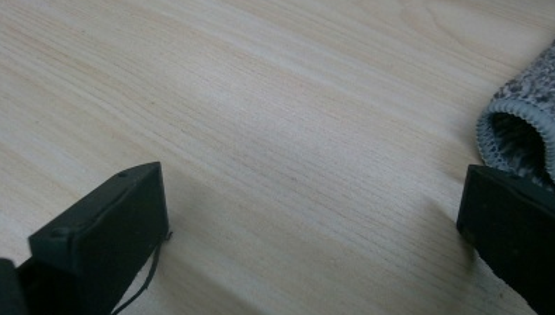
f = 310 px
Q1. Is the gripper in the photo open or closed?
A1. Open

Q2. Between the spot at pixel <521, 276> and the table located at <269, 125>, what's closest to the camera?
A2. the spot at pixel <521, 276>

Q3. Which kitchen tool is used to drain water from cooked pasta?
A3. A colander

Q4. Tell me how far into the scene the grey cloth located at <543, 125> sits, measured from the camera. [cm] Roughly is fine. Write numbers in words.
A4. eight centimetres

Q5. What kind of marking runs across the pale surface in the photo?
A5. Wood grain lines

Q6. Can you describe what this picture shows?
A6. A pale wood-grain surface is seen between two black gripper fingers, with a curled or rolled piece of speckled grey cloth at the right edge.

